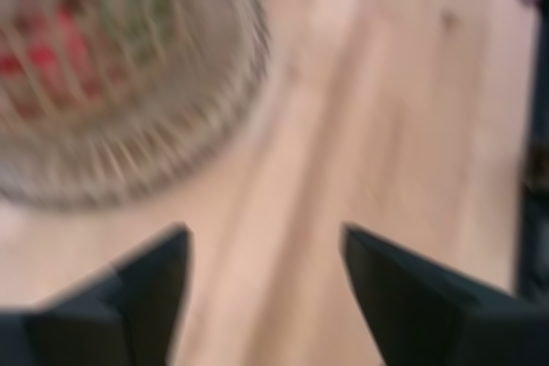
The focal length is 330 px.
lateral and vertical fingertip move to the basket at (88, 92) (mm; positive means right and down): (-117, -38)
